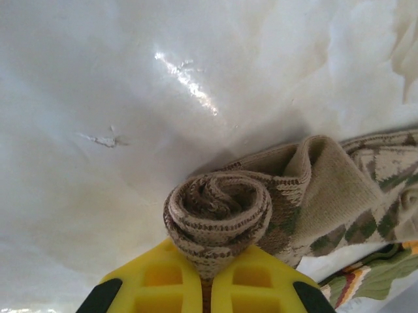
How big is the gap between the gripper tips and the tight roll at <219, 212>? 19 mm.
